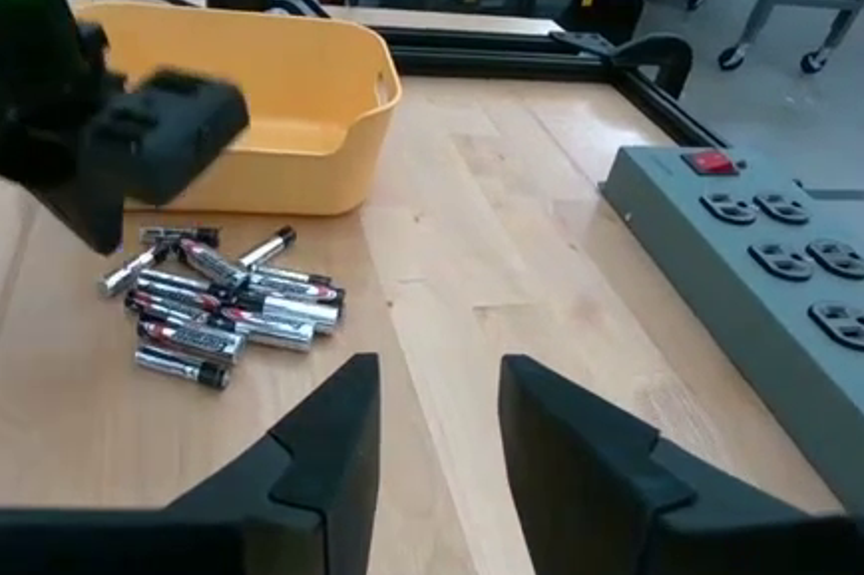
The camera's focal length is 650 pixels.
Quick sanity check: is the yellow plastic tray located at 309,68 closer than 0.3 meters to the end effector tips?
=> No.
